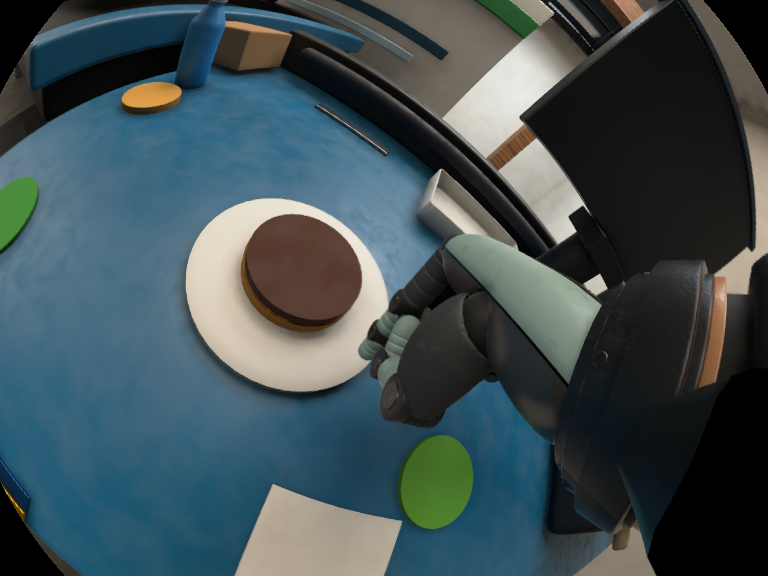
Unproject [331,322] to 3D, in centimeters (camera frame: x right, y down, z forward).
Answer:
(-4.4, 2.9, 21.3)

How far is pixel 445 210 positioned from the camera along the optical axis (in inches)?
20.82

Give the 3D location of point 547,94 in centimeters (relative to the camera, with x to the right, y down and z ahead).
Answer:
(11.0, -13.0, 11.5)

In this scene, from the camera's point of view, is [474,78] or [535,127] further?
[474,78]

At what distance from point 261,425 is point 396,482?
0.137 metres

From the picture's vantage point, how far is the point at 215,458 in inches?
5.15

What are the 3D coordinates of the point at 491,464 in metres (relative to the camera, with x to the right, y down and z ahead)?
(0.145, 0.238, 0.272)

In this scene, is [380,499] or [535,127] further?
[380,499]

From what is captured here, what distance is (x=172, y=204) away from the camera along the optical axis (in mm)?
194

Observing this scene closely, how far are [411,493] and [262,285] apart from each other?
0.232 meters

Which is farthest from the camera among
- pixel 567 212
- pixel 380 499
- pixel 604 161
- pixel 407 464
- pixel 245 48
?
pixel 567 212

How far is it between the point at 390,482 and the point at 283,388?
135 millimetres

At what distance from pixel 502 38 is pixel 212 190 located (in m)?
1.752

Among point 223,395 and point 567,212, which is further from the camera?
point 567,212

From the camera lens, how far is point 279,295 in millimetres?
185

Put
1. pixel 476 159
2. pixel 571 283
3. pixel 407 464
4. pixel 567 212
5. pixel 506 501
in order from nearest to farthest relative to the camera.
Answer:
pixel 571 283 < pixel 407 464 < pixel 506 501 < pixel 476 159 < pixel 567 212

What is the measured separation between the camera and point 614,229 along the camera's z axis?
5.77 inches

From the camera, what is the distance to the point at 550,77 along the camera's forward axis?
2.222 m

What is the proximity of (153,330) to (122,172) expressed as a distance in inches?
7.82

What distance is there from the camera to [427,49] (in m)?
1.053

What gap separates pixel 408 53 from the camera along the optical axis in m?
1.099

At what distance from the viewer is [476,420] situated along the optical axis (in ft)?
0.971
